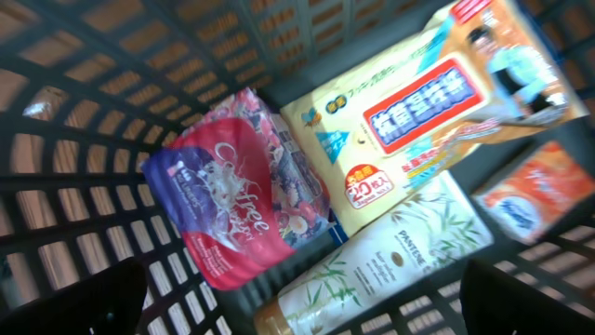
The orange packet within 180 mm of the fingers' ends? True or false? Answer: false
